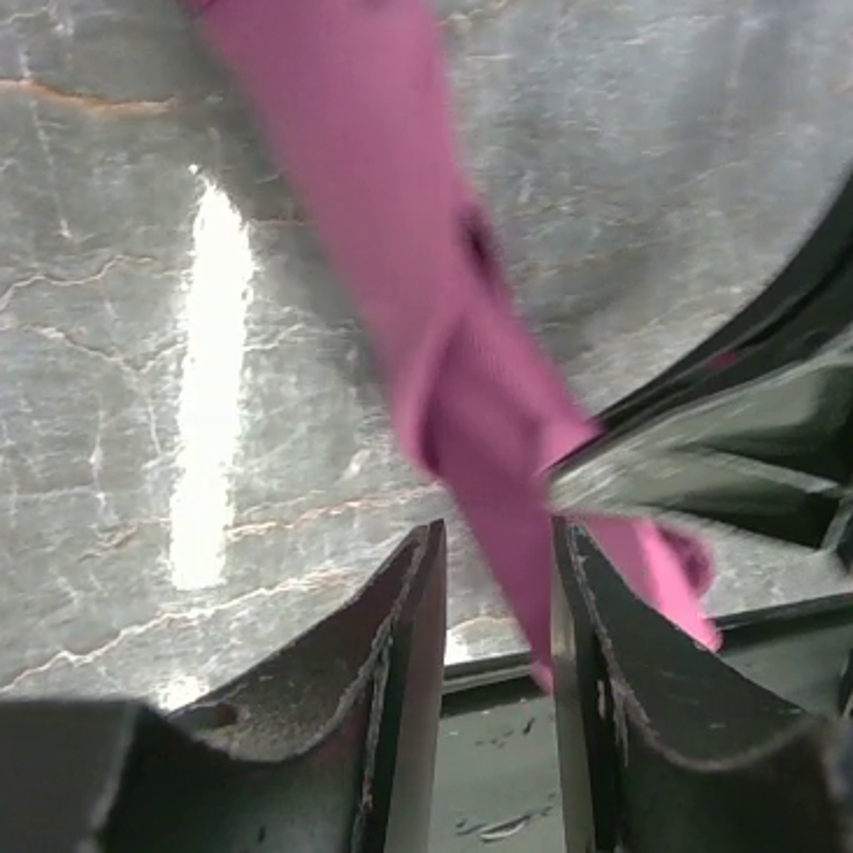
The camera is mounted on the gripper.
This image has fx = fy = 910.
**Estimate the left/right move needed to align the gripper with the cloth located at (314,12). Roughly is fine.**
Left 42 mm.

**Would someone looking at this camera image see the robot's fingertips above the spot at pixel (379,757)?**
Yes.

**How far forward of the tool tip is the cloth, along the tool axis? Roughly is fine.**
About 124 mm.

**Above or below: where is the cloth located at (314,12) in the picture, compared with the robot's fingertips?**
Above.

